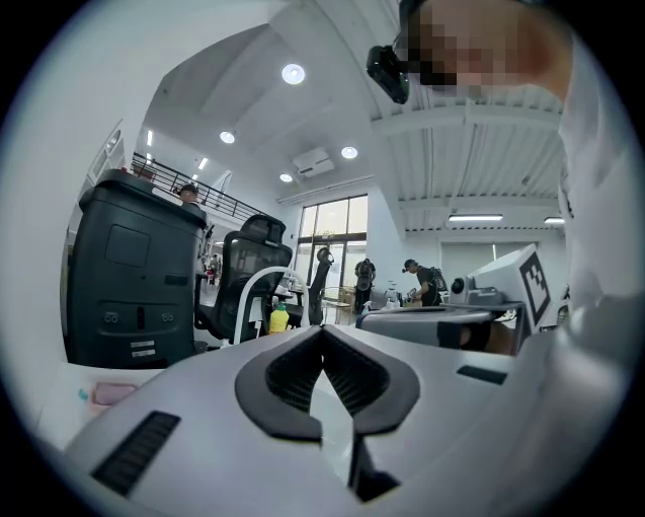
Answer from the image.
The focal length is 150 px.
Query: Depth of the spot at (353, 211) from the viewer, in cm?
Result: It's about 539.3 cm away.
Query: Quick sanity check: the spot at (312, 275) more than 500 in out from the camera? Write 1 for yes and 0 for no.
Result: 0
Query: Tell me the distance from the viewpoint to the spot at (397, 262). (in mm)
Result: 4165 mm.
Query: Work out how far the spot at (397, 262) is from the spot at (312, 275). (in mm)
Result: Around 3130 mm.
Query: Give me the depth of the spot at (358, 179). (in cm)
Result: Approximately 481.5 cm.
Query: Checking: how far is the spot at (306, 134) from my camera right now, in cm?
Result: Roughly 366.9 cm from the viewpoint.
